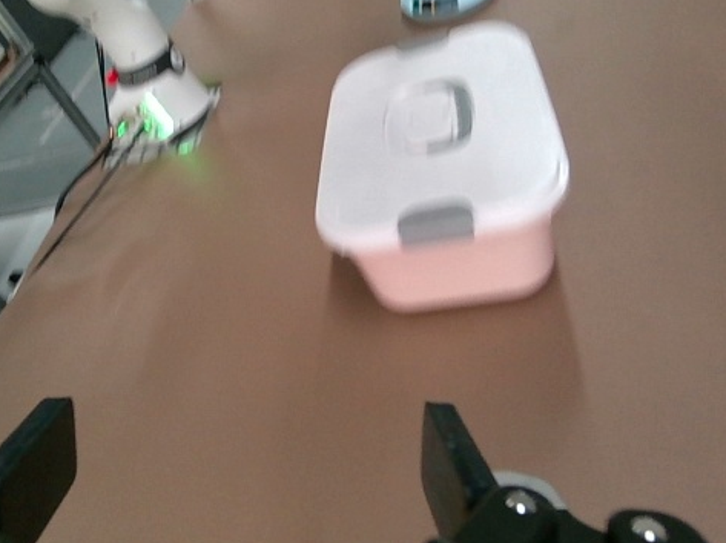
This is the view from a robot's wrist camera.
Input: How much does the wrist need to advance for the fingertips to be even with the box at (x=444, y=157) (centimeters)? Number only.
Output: 38
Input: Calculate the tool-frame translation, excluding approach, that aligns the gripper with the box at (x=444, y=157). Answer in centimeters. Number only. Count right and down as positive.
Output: [15, -5]
